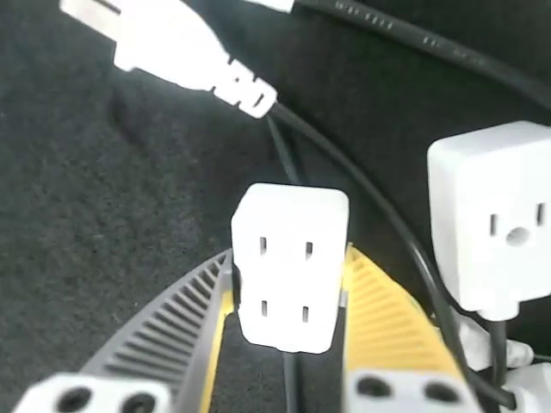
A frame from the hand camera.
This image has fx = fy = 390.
i need the depth for the white two-slot socket block at pixel (291, 284)
[a] 46.7 cm [b] 10.5 cm [c] 5.0 cm [d] 22.2 cm
b
Looking at this photo, what's the depth of the spot at pixel (533, 216)?
[a] 5.1 cm [b] 9.8 cm
b
Is the spot at pixel (470, 27) more than 8 cm from where the picture was taken?
[a] Yes [b] No
a
Please determine how far apart the spot at pixel (470, 27) and the white two-slot socket block at pixel (291, 284) are.
[a] 8.0 cm [b] 15.7 cm
a
The spot at pixel (318, 123) — depth?
[a] 31.5 cm [b] 10.8 cm [c] 18.4 cm [d] 53.7 cm
b
